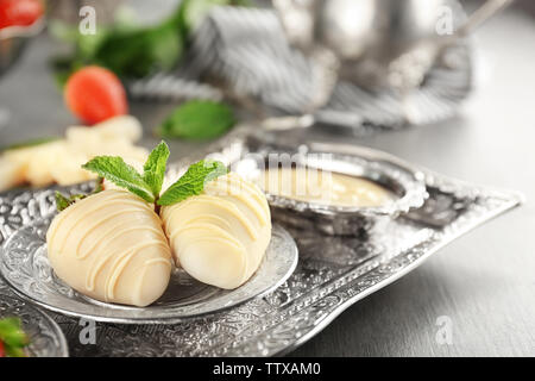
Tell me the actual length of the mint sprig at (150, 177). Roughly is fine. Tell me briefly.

close to 7 cm

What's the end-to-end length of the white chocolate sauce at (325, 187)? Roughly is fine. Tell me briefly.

Looks like 6 cm.

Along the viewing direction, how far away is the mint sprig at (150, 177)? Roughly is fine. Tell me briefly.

That's 47 cm.

